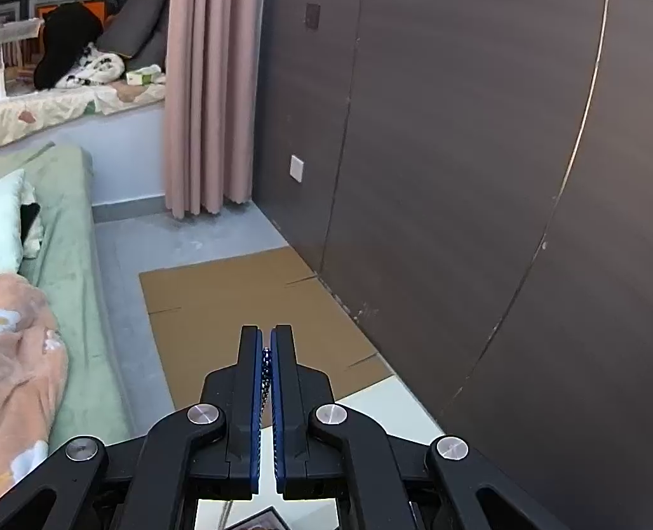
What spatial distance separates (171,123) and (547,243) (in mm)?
1438

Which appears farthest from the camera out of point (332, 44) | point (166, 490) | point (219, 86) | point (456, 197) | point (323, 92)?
point (219, 86)

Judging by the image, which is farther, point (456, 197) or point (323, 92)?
point (323, 92)

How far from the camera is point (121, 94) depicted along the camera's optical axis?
1398 mm

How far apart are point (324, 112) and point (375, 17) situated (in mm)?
418

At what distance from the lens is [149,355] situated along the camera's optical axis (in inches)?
45.18

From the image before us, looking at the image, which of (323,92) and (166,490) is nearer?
(166,490)

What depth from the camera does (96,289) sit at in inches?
30.80

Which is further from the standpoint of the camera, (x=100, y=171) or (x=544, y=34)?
(x=100, y=171)

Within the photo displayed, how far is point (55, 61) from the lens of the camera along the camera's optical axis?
131.1 centimetres

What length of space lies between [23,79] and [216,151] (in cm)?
113.9

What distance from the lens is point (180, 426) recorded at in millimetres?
71

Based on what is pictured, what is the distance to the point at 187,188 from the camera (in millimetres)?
1673

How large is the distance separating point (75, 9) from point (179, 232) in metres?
1.330

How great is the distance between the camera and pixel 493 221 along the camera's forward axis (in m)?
0.848

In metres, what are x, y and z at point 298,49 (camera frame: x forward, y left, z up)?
(1.352, 0.086, 0.830)

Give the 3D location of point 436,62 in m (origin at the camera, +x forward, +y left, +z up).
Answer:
(0.863, -0.293, 0.495)

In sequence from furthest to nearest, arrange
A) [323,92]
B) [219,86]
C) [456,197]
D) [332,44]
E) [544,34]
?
1. [219,86]
2. [323,92]
3. [332,44]
4. [456,197]
5. [544,34]

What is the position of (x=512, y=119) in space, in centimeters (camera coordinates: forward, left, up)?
(73.6, -41.4, 30.0)

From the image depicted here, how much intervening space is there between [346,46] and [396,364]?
1.050 meters

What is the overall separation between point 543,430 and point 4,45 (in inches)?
92.02

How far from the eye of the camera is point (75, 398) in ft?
1.722

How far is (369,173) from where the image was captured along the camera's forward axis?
119.5 cm
